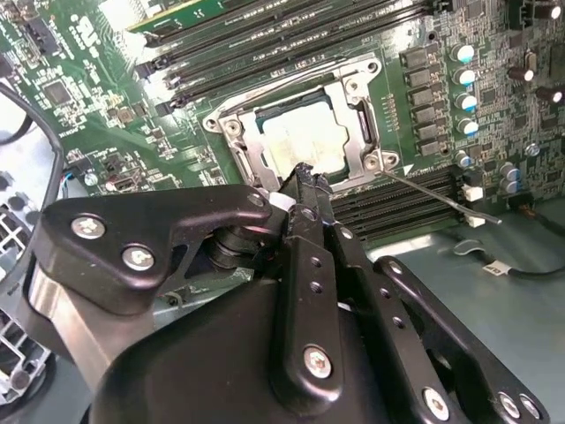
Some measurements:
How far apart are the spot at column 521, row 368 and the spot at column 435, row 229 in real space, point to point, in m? Around 0.102 meters.
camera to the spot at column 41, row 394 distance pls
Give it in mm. 237 millimeters, roughly.
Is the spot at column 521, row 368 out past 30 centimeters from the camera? nope
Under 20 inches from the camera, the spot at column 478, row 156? yep
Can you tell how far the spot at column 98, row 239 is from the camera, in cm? I'd estimate 6.8 centimeters.
